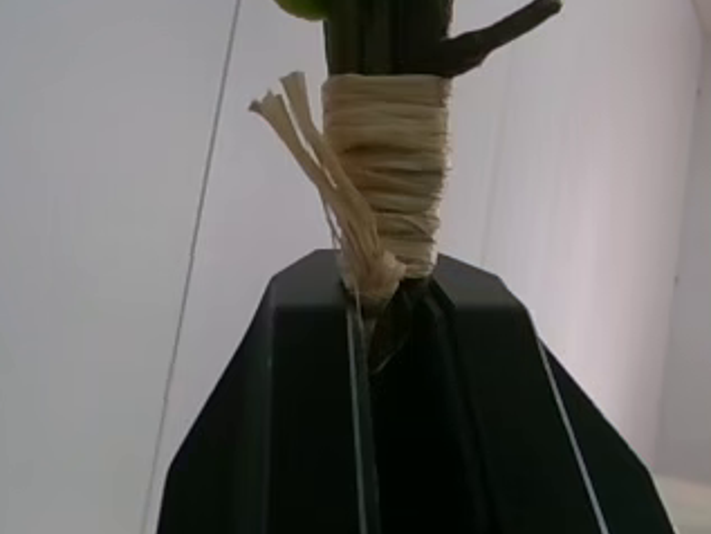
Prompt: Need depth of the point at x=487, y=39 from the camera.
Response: Around 9.2cm

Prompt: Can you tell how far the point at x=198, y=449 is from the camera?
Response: Around 6.6cm

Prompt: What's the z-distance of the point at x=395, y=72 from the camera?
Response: Around 8.8cm

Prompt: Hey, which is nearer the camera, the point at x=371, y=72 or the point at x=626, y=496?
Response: The point at x=626, y=496

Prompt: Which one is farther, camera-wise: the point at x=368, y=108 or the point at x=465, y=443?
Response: The point at x=368, y=108

